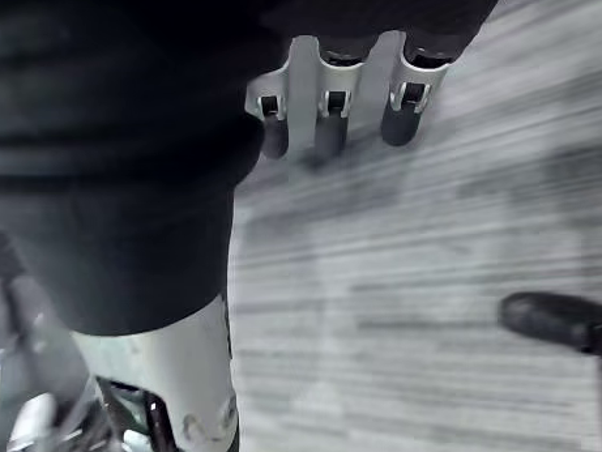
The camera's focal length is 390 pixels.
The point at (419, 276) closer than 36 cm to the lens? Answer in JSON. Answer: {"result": false}
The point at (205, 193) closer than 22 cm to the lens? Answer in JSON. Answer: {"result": true}
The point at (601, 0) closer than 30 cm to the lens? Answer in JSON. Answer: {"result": false}
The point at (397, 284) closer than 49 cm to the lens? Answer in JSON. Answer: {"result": false}
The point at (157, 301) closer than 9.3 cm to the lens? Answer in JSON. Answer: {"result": false}
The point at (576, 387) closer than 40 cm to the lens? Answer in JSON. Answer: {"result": false}
